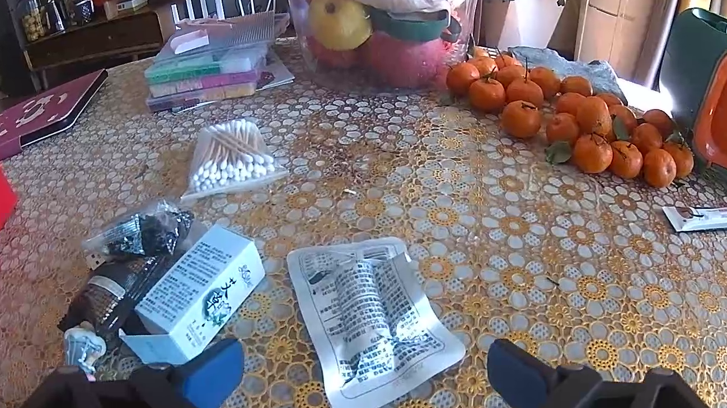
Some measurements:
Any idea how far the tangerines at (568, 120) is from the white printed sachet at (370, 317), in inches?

9.8 inches

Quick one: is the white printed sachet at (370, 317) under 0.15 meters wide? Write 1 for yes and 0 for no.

1

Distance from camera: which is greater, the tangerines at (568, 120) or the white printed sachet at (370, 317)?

The tangerines

